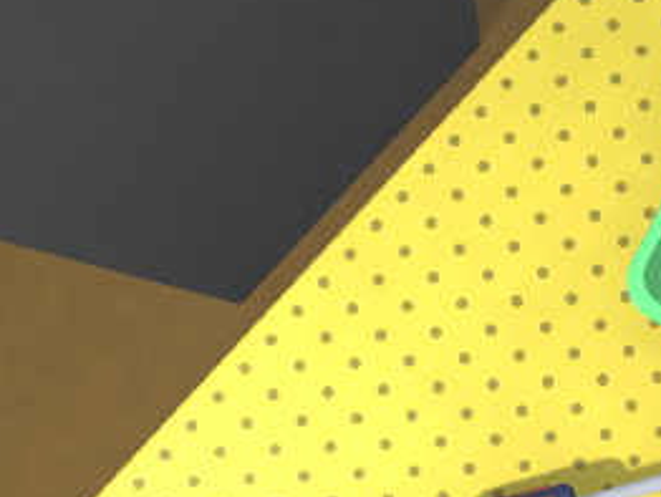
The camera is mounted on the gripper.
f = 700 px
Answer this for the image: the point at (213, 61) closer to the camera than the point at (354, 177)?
Yes
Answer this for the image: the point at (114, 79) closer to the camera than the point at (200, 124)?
Yes
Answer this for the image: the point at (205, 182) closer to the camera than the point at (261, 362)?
No
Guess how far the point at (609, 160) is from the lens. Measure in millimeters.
335
